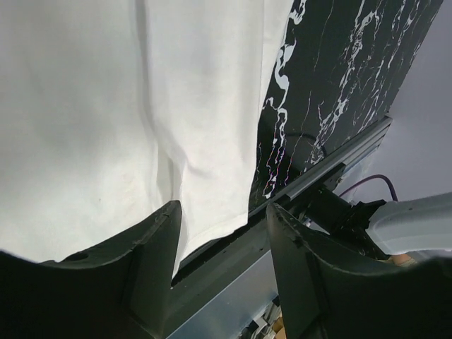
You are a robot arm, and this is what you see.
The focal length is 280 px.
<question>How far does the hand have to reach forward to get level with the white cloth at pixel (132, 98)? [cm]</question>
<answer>5.6 centimeters in the pointing direction.</answer>
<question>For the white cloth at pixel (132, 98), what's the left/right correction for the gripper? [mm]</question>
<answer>Looks like 54 millimeters to the left.</answer>
